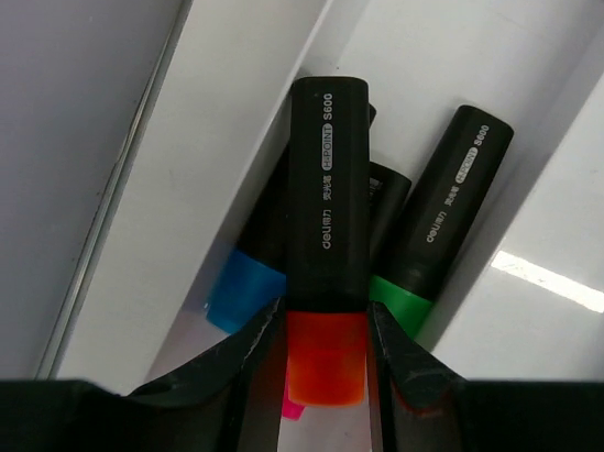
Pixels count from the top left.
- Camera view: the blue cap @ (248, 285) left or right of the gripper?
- Should be left.
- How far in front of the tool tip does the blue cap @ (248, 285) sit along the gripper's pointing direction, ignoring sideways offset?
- Roughly 0.6 in.
